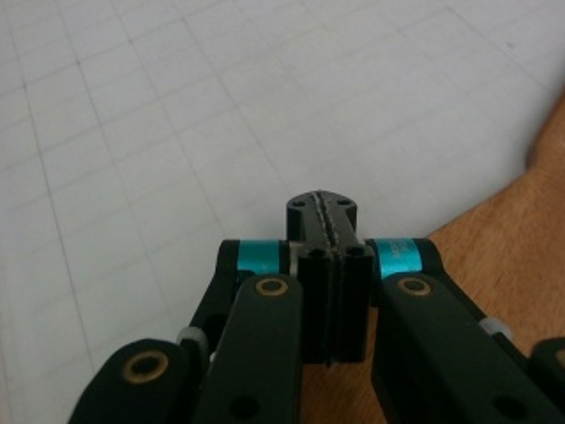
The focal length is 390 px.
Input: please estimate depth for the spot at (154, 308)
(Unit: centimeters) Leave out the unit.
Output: 11.1
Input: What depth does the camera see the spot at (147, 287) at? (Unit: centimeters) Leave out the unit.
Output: 11.4
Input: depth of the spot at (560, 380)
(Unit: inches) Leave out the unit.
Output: 2.0
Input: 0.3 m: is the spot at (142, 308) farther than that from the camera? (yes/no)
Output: no
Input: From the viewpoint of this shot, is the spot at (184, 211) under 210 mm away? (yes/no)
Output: yes
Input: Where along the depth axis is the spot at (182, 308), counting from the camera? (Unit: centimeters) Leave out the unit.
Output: 11.0
